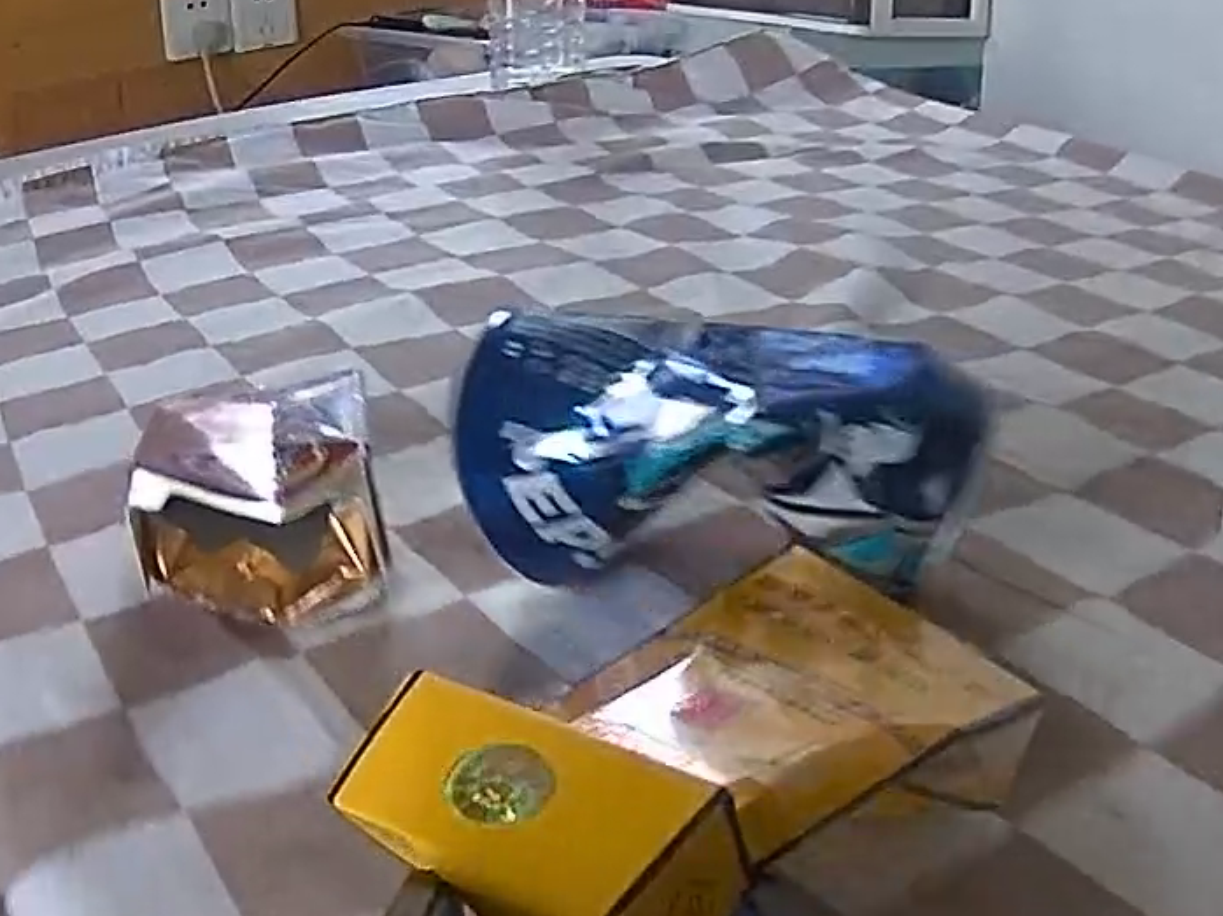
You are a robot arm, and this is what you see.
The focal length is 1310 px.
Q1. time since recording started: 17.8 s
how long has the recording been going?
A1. it's been going for 17.8 seconds.

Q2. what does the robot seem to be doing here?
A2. handling or sorting packages on a table

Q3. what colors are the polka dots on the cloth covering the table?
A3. no polka dots, it's checkered

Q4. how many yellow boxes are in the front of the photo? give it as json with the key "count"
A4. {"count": 2}

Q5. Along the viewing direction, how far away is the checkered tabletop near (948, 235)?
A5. 53 cm, roughly.

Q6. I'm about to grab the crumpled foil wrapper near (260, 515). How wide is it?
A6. Roughly 5 cm.

